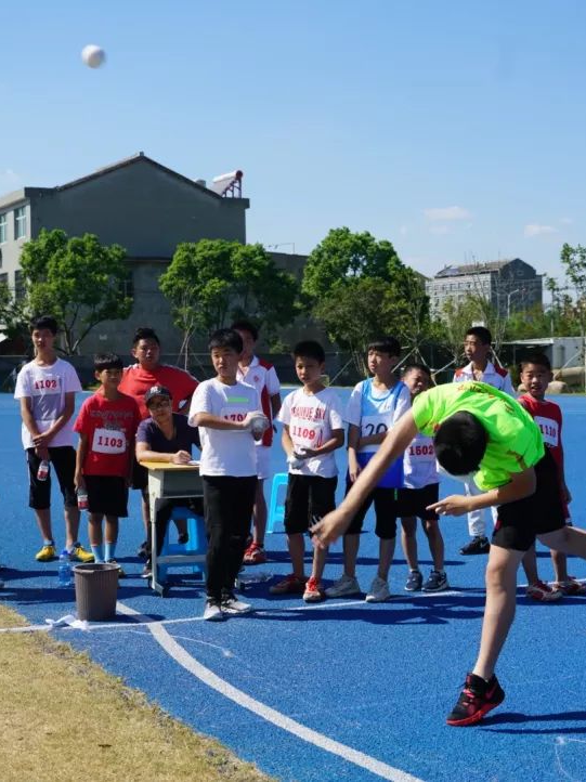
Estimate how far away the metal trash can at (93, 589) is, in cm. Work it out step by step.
Endpoints: (96, 563), (96, 622)
Physical size ≈ 38.3 cm
Apparent size = 622 - 563 = 59 px
Focal length ≈ 1070 px
Distance from the camera = focal length × physical size / apparent size = 1070 × 38.3 / 59 = 694.6 cm
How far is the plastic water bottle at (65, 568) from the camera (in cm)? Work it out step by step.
Endpoints: (64, 551), (65, 587)
Physical size ≈ 27.9 cm
Apparent size = √((65 - 64)² + (587 - 551)²) = 36 px
Distance from the camera = focal length × physical size / apparent size = 1070 × 27.9 / 36 = 829.2 cm
